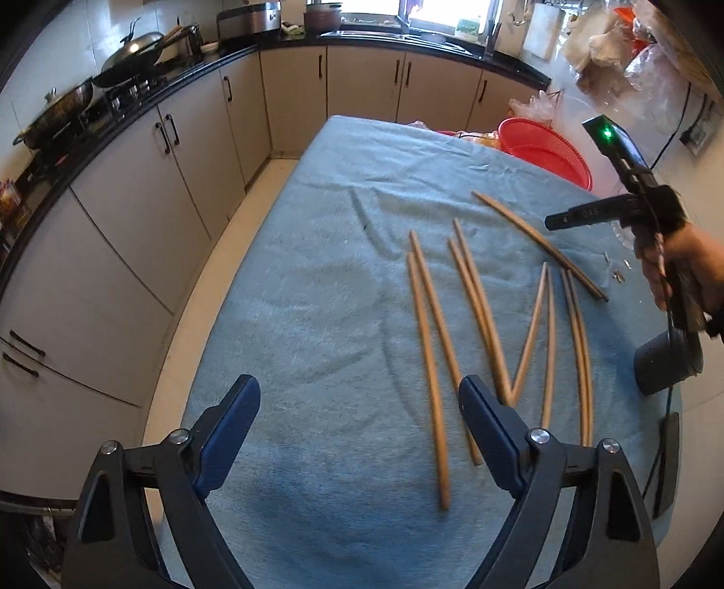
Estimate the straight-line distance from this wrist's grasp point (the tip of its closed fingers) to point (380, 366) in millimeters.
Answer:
95

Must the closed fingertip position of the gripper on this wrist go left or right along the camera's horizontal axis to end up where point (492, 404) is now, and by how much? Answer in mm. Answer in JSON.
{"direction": "right", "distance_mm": 50}

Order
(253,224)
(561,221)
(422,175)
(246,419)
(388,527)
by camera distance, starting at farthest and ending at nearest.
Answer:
1. (253,224)
2. (422,175)
3. (561,221)
4. (388,527)
5. (246,419)

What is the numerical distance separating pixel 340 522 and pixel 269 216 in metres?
0.30

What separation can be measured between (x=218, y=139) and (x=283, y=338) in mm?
1133

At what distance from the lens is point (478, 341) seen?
239mm

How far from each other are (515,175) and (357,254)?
339 millimetres

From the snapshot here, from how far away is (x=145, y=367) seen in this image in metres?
0.76

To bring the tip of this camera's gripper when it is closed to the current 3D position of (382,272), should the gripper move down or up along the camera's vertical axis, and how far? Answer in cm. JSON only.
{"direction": "up", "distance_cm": 6.3}

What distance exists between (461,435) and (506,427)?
0.14 meters

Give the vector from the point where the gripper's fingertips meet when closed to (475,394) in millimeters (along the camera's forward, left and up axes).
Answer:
(-29, -47, -2)

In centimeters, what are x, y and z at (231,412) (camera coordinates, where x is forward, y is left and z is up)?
(8.9, 4.7, -4.1)

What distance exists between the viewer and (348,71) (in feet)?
3.25

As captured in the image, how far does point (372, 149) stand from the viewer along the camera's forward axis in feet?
1.24

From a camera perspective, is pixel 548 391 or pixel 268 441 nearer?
pixel 268 441

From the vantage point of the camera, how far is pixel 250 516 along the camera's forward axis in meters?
0.15

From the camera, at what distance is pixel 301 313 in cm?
24.0

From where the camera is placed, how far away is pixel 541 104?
0.74 metres

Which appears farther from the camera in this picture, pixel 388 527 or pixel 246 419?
pixel 388 527

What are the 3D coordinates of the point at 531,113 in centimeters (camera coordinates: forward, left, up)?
(80.1, -71.9, 79.5)

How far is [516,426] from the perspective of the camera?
0.255 ft

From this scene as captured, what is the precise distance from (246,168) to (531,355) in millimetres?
1473

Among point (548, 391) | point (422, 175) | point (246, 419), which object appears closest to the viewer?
point (246, 419)

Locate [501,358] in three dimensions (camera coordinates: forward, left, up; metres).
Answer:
(0.217, -0.123, -0.049)

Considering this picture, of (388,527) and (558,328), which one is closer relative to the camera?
(388,527)

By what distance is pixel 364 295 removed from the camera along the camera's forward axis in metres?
0.25

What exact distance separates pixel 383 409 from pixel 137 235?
0.88 metres
